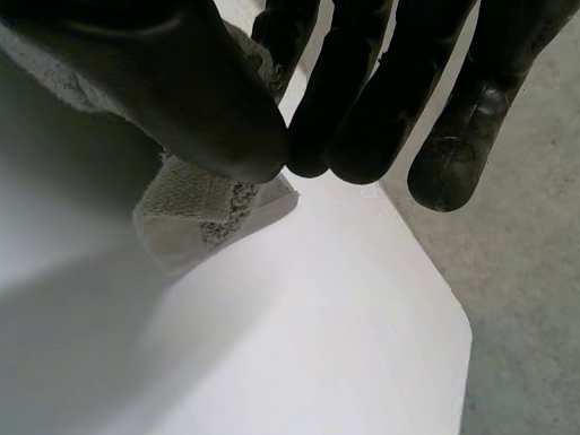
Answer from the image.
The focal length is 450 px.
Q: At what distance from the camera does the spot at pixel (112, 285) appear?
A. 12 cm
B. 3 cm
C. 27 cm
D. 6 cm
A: C. 27 cm
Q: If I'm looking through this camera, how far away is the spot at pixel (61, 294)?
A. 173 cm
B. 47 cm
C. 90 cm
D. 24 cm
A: D. 24 cm
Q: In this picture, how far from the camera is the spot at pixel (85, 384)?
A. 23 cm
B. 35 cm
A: A. 23 cm
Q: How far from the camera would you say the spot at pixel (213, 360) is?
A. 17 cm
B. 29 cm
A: B. 29 cm
